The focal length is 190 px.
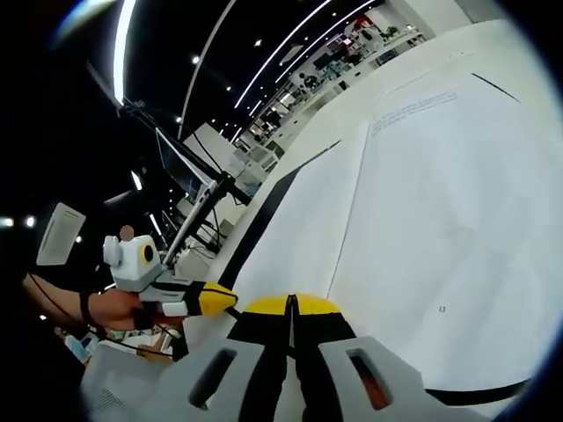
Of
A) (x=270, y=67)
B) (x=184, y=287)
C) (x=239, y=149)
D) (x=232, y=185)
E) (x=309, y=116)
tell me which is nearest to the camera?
(x=184, y=287)

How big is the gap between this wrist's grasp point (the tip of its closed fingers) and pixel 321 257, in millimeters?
40

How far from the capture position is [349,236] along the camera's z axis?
13.1 centimetres

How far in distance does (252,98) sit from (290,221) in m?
5.955

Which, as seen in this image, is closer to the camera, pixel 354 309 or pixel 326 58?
pixel 354 309

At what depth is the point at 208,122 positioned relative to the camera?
4.566 m

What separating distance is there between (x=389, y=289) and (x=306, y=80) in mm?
5784

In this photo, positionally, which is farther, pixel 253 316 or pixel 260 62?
pixel 260 62

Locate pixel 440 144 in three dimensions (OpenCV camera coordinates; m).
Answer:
(0.118, -0.055, 0.101)

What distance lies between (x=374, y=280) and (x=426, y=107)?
19.7 centimetres

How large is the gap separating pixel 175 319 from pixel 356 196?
0.839 ft

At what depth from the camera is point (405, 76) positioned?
0.893ft

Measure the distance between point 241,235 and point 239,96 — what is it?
574.2 centimetres

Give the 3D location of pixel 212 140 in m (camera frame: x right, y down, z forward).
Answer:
(-1.995, -1.965, 4.311)

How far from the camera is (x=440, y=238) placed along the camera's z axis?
0.070 m

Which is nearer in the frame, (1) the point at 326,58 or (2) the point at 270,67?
(1) the point at 326,58

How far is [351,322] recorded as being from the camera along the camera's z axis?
8.3 cm

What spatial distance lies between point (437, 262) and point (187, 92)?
409.7 cm

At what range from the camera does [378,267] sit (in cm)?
9.3

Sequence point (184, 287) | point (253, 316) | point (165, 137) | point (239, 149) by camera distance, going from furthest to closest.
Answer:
point (239, 149)
point (165, 137)
point (184, 287)
point (253, 316)

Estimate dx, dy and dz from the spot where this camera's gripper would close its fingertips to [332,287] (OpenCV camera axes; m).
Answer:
(0.024, -0.015, -0.015)

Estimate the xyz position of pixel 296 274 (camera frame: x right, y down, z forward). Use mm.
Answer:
(7, 51, 153)

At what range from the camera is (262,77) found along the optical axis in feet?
14.942

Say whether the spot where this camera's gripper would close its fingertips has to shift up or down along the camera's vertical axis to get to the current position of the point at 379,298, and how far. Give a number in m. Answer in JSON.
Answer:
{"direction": "up", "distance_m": 0.019}

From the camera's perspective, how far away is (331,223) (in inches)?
6.40

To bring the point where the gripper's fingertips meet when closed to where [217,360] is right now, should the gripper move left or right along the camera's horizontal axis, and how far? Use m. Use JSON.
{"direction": "left", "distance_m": 0.028}

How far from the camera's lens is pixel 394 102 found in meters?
0.237
